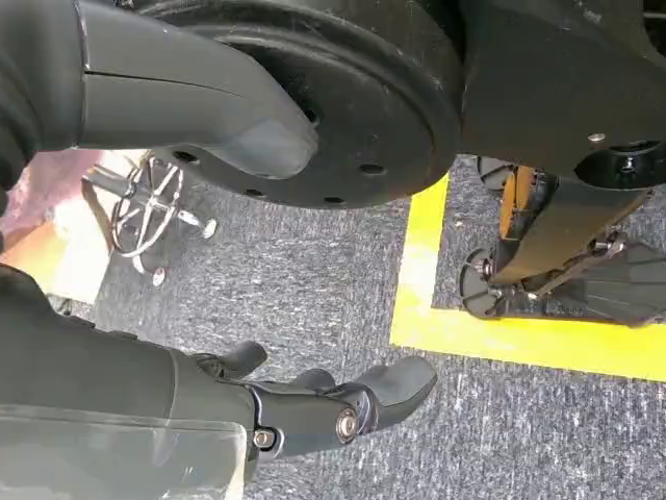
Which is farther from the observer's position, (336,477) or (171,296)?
(171,296)

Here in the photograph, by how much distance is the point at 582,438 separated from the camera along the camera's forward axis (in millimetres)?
494

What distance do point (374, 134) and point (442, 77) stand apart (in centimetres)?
2.2

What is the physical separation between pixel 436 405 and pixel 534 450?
124mm

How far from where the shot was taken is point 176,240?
1079 mm

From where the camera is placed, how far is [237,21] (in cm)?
9.8

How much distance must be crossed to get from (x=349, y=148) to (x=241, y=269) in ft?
2.625

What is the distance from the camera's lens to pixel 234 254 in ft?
3.058

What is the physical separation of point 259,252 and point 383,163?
2.520ft

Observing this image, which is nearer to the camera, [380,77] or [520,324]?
[380,77]

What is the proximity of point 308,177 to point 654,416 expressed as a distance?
1.627 ft

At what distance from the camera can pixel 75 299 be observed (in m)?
1.197

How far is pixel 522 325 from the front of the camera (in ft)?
1.856

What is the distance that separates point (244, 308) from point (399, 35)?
80.3 cm

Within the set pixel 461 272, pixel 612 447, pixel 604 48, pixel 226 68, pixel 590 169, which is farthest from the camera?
pixel 461 272

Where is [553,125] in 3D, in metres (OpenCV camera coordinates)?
(0.088, -0.050, 0.184)

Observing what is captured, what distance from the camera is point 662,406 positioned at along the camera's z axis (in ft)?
1.522

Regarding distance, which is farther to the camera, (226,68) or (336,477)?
(336,477)

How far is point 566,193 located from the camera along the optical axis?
0.263 meters

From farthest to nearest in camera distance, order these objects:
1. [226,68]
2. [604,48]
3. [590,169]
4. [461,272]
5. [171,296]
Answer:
[171,296], [461,272], [590,169], [604,48], [226,68]

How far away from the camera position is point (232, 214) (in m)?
0.974

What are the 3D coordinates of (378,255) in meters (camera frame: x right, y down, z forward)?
(0.071, 0.009, 0.724)

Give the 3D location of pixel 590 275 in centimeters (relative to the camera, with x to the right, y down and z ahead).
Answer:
(29.1, 2.9, 52.0)
